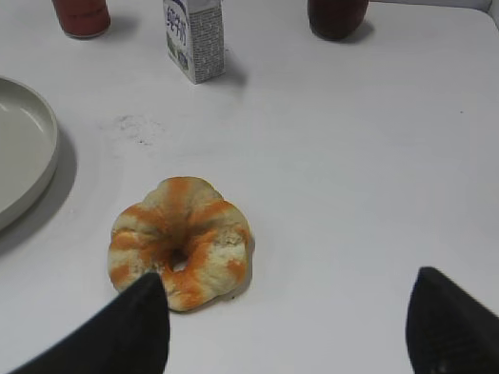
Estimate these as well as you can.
From the wrist camera view, how far is the plate near [24, 138] from the fingertips? In mm, please. -> 404
